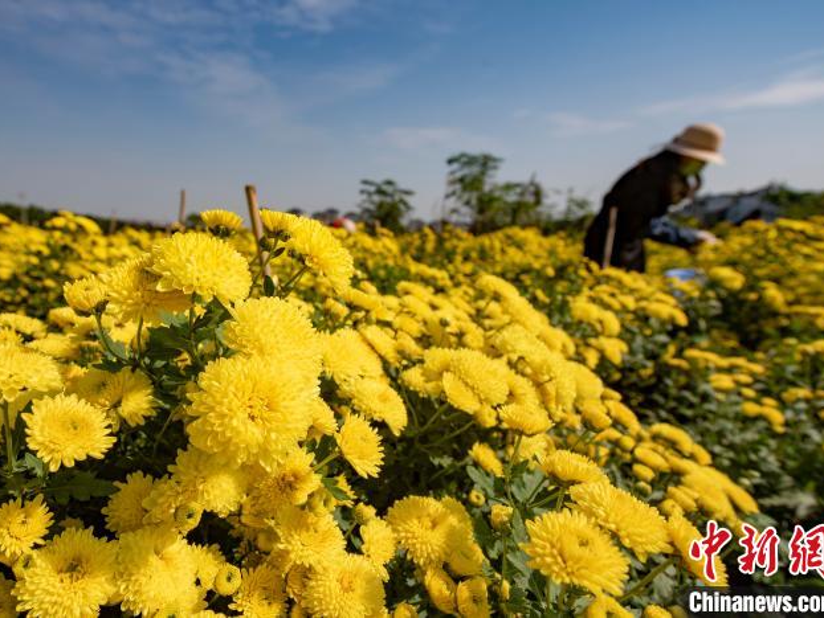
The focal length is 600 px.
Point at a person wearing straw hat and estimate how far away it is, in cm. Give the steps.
Position in the image: (653, 200)
Opposite edges: (599, 264), (717, 126)
Size in pixels = sqrt((717 - 599)**2 + (264 - 126)**2) = 182 px
Actual size ~ 93.1 cm
Depth = focal length * actual size / size in pixels = 600 * 93.1 / 182 = 306.9 cm
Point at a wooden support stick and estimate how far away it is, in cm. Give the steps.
Position in the image: (257, 225)
Opposite edges: (248, 184), (266, 275)
Size in pixels = sqrt((266 - 248)**2 + (275 - 184)**2) = 93 px
Actual size ~ 16.7 cm
Depth = focal length * actual size / size in pixels = 600 * 16.7 / 93 = 107.7 cm
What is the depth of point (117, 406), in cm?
70.5
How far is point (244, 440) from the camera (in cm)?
62.0
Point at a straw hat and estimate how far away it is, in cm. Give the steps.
Position in the image: (698, 143)
Opposite edges: (665, 144), (722, 142)
Size in pixels = sqrt((722 - 665)**2 + (144 - 142)**2) = 57 px
Actual size ~ 27.7 cm
Depth = focal length * actual size / size in pixels = 600 * 27.7 / 57 = 291.6 cm
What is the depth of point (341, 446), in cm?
77.3
